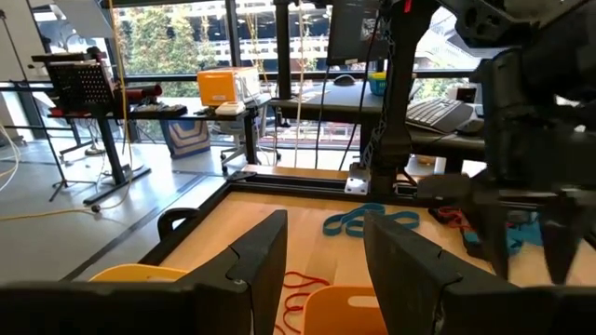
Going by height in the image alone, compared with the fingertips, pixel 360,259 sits lower.
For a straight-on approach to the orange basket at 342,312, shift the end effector 3.5 cm to the right and 20.7 cm down.
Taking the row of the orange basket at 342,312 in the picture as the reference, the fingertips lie above it.
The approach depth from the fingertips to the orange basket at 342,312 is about 16.4 cm.
